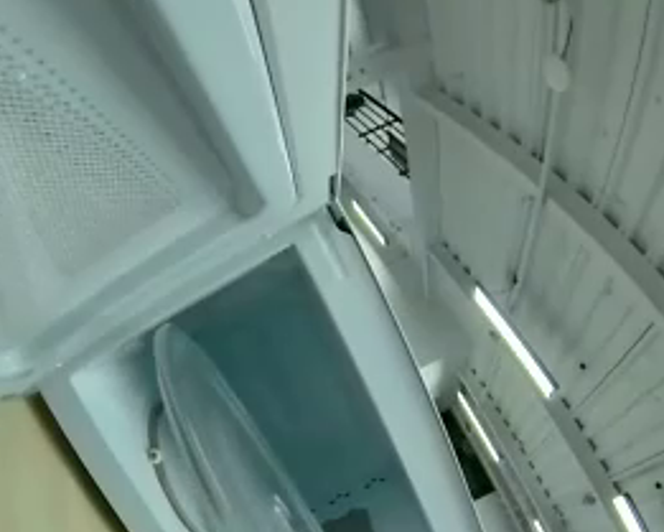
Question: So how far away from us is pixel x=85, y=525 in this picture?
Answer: Approximately 7.7 inches.

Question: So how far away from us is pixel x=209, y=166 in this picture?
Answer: Approximately 5.4 inches.

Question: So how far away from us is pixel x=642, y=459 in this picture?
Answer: Approximately 98.0 inches.

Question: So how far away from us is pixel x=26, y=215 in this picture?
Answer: Approximately 4.0 inches.

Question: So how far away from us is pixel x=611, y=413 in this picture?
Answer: Approximately 111.1 inches.

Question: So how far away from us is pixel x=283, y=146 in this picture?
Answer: Approximately 5.5 inches.

